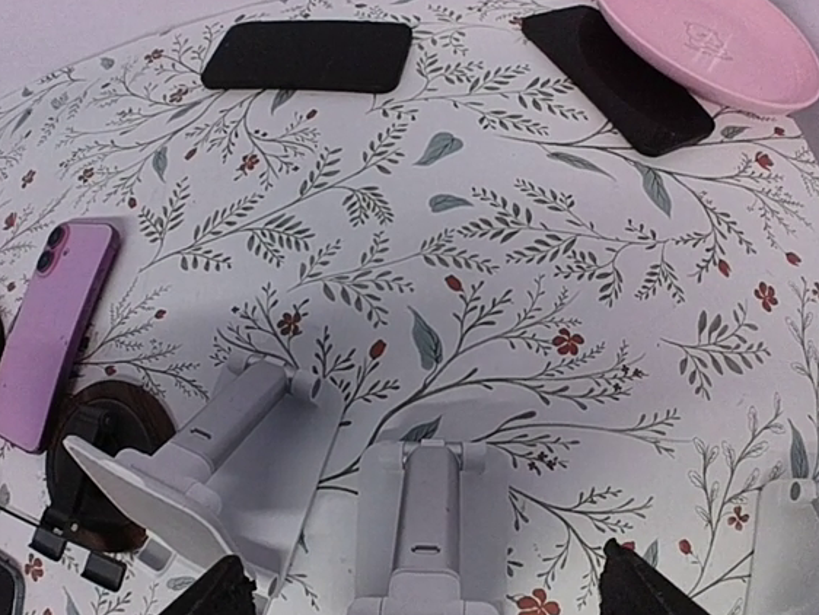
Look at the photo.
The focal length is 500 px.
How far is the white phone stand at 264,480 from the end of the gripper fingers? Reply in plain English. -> The gap is 5.6 in.
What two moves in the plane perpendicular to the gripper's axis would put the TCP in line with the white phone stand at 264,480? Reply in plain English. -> Go 2.9 in left and 2.6 in down.
